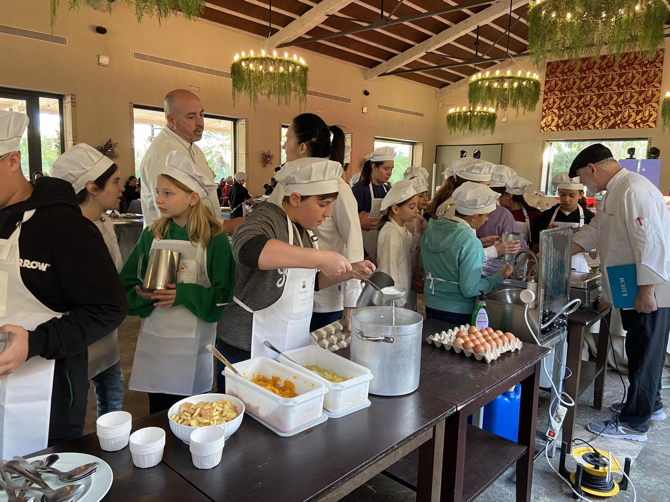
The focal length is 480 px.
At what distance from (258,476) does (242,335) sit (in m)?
0.65

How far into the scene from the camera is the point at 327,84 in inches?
436

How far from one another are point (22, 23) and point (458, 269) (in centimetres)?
724

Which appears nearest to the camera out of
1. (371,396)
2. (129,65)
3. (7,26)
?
(371,396)

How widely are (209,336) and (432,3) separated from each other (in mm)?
9379

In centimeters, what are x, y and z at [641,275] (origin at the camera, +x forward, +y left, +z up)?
(245, -157, -13)

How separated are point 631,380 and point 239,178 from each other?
21.4 ft

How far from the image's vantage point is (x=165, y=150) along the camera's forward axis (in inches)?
101

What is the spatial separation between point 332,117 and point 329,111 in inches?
6.9

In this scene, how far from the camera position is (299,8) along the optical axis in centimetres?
873

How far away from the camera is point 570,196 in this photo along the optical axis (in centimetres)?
379

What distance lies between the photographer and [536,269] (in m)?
2.16

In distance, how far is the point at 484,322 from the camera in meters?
2.17

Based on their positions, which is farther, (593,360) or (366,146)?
(366,146)

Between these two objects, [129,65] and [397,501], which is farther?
[129,65]

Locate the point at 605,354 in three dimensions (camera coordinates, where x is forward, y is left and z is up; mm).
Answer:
(2980, -1694, -646)

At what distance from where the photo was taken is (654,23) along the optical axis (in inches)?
137

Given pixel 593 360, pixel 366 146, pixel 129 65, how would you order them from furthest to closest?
pixel 366 146 > pixel 129 65 > pixel 593 360

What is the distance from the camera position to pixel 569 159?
466 inches

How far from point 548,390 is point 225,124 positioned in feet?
27.9

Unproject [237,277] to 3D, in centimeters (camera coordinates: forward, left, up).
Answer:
(167, 34, -9)

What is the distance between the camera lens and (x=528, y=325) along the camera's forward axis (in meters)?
2.04

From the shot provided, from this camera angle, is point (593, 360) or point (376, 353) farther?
point (593, 360)
